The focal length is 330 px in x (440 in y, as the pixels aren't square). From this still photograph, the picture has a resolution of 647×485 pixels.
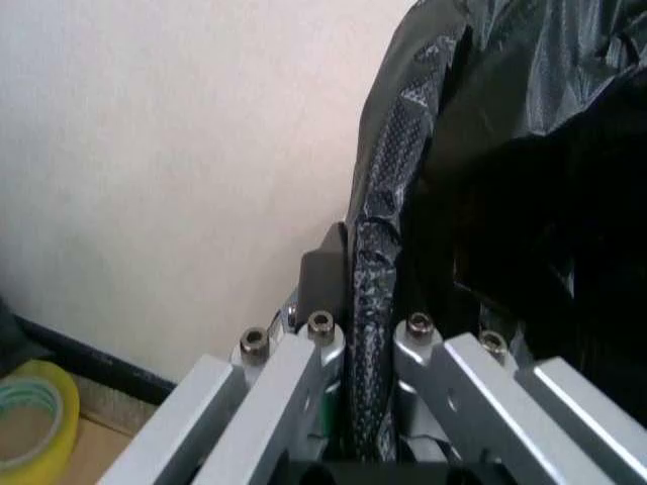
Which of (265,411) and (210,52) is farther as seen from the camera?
(210,52)

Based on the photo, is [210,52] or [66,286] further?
[66,286]

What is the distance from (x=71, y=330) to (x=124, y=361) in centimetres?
8.5

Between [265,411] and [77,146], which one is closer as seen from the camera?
[265,411]

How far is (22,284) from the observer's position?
0.47m

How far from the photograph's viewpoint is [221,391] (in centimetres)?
7.4

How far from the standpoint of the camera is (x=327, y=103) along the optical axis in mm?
364

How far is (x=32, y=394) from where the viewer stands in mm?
416

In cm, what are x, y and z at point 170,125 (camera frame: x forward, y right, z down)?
(38.0, -17.7, -10.4)

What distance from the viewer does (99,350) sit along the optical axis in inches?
20.30

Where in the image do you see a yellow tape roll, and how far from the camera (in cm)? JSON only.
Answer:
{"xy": [25, 424], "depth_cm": 40.5}

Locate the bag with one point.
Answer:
(371, 273)

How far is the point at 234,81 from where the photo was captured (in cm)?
35.8

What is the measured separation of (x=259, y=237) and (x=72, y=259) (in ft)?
0.88

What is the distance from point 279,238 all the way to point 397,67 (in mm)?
334

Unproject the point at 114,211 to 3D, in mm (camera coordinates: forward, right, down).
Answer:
(425, -271, -33)

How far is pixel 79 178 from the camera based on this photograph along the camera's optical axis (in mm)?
410

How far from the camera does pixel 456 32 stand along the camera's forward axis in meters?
0.10

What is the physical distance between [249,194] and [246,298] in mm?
122
